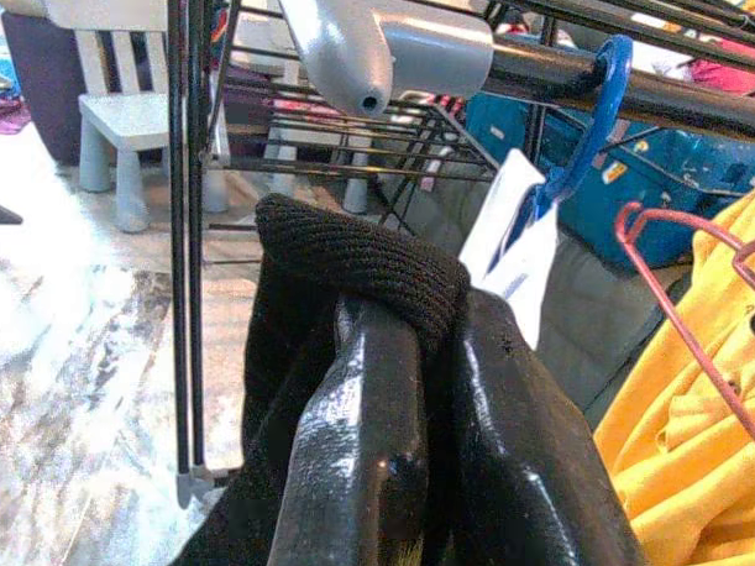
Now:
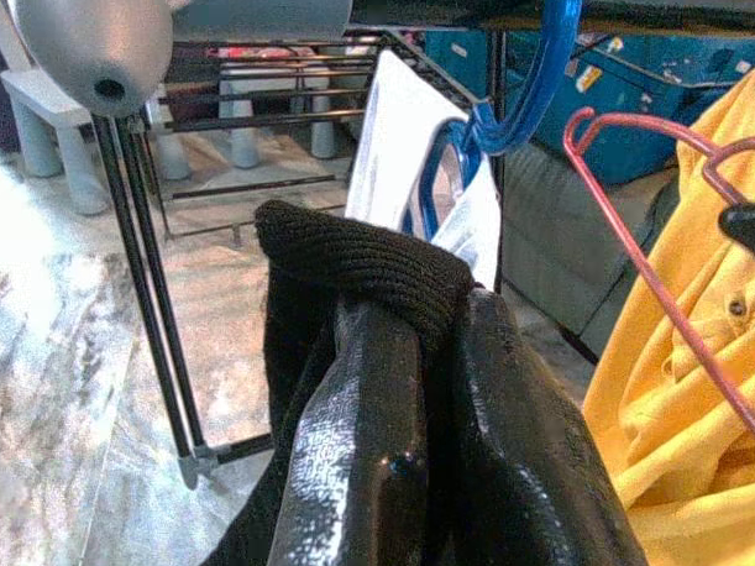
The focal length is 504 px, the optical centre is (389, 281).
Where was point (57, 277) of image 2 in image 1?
[89, 285]
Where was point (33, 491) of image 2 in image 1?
[29, 486]
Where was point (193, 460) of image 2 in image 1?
[190, 479]
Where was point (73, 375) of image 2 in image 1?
[87, 378]
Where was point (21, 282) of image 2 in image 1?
[55, 284]
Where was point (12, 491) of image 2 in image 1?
[8, 483]
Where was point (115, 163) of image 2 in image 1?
[180, 184]
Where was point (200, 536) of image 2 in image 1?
hidden
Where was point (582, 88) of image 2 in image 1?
[607, 180]
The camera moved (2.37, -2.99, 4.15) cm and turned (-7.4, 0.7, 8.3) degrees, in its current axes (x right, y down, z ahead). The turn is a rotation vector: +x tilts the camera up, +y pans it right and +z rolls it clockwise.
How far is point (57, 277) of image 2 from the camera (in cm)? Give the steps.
Match in image 1: (89, 285)
Lens distortion: small
With the camera's turn undone = (89, 285) rotated by (7.4, -0.7, -8.3) degrees = (79, 264)
Shift in x = 79 - 57 = 22 px
Pixels from centre = 79 - 389 = -310 px
Depth = (focal length * move right - pixels from centre * move ahead) / shift = (504 * 2.37 - (-310) * 4.15) / 22 = (1194.48 - (-1286.5)) / 22 = 2480.98 / 22 = 112.8 cm
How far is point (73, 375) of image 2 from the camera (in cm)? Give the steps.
Match in image 1: (87, 378)
Lens distortion: small
With the camera's turn undone = (87, 378) rotated by (7.4, -0.7, -8.3) degrees = (98, 355)
Shift in x = 98 - 73 = 25 px
Pixels from centre = 98 - 389 = -291 px
Depth = (focal length * move right - pixels from centre * move ahead) / shift = (504 * 2.37 - (-291) * 4.15) / 25 = (1194.48 - (-1207.65)) / 25 = 2402.13 / 25 = 96.1 cm
